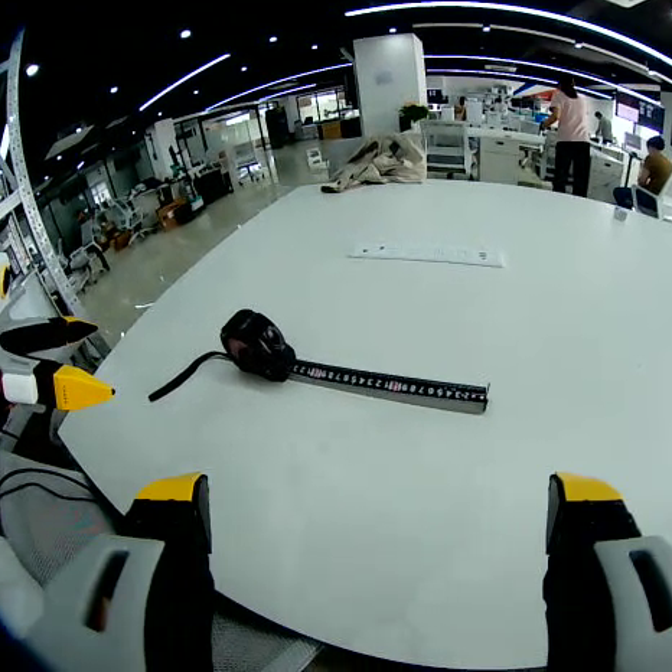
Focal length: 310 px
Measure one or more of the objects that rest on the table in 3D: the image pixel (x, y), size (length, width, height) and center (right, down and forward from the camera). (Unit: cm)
1. black tape measure: [250, 339], [45.9, 8.4, 8.3], [-6.2, 3.5, 35.0] cm

